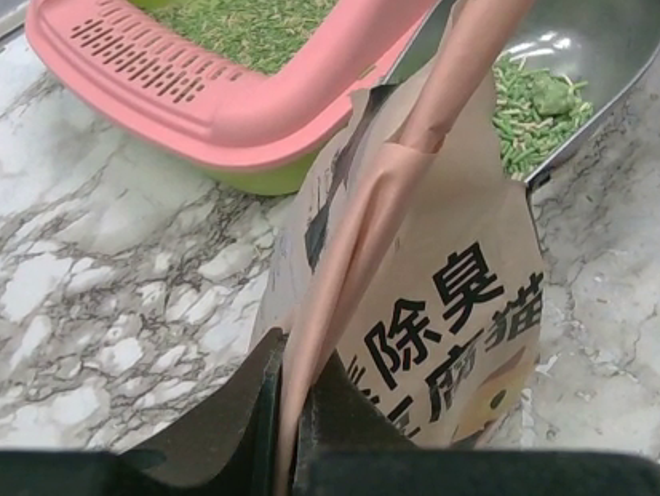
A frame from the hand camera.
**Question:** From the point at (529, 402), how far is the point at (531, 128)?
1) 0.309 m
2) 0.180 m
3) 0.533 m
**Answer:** 2) 0.180 m

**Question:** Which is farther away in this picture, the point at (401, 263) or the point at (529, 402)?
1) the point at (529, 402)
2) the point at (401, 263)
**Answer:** 1) the point at (529, 402)

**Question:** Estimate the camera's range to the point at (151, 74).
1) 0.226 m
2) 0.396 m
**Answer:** 2) 0.396 m

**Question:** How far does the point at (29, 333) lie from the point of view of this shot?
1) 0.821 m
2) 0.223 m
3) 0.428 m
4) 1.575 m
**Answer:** 3) 0.428 m

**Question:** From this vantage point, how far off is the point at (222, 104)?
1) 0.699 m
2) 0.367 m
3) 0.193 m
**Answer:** 2) 0.367 m

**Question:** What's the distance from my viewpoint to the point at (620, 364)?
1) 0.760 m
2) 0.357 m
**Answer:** 2) 0.357 m

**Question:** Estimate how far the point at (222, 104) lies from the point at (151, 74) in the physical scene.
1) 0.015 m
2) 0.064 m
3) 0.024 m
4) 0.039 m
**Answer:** 2) 0.064 m

